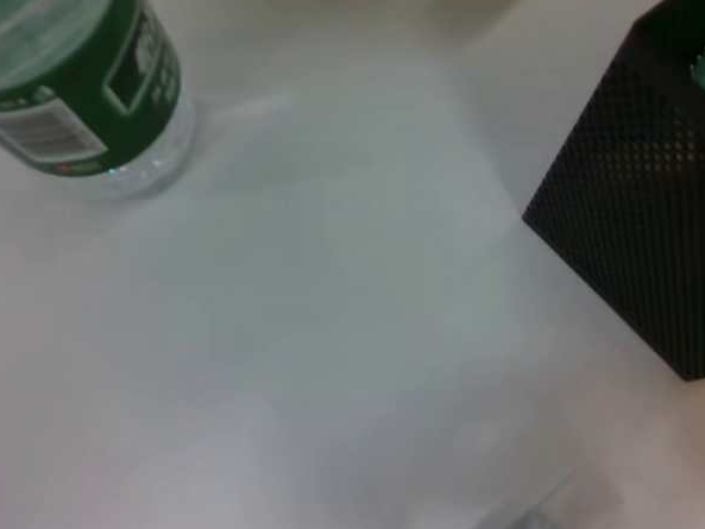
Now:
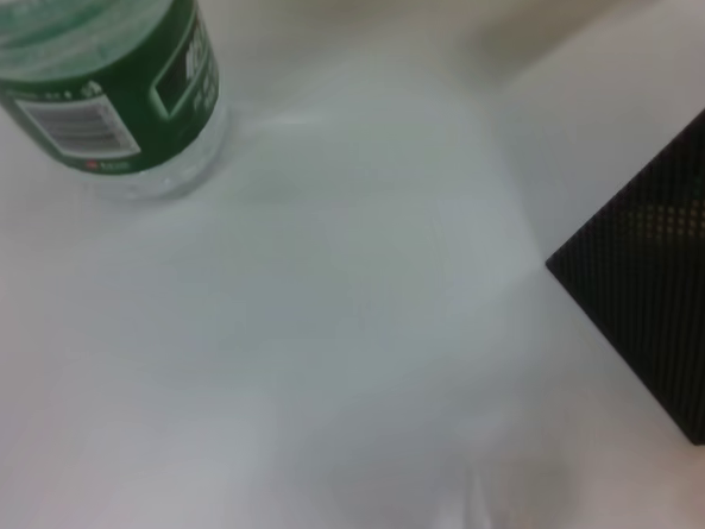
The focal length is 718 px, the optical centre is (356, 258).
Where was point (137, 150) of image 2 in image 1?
[103, 148]
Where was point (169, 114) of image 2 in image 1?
[128, 110]
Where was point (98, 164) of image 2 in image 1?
[69, 167]
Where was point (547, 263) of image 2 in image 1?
[523, 215]
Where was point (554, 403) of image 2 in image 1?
[541, 353]
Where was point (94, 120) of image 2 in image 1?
[54, 124]
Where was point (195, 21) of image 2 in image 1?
[141, 18]
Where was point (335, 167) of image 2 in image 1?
[307, 145]
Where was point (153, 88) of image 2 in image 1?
[106, 86]
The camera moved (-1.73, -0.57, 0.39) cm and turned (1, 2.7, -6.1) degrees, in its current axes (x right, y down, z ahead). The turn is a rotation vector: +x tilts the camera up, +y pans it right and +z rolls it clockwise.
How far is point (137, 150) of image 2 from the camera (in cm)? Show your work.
Same point in image 1: (103, 148)
Lens distortion: small
Corrected for the turn = (103, 148) rotated by (-1, -2.7, 6.1) degrees = (78, 131)
Parallax in x = 78 − 137 = -59 px
Pixels from centre = 78 − 356 = -278 px
Depth = (focal length × move right − pixels from centre × move ahead) ÷ parallax = (718 × (-1.73) − (-278) × 0.39) ÷ (-59) = (-1242.14 − (-108.42)) ÷ (-59) = -1133.72 ÷ (-59) = 19.2 cm
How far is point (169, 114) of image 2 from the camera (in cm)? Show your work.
Same point in image 1: (128, 110)
Lens distortion: small
Corrected for the turn = (128, 110) rotated by (-1, -2.7, 6.1) degrees = (108, 95)
Parallax in x = 108 − 169 = -61 px
Pixels from centre = 108 − 356 = -248 px
Depth = (focal length × move right − pixels from centre × move ahead) ÷ parallax = (718 × (-1.73) − (-248) × 0.39) ÷ (-61) = (-1242.14 − (-96.72)) ÷ (-61) = -1145.42 ÷ (-61) = 18.8 cm
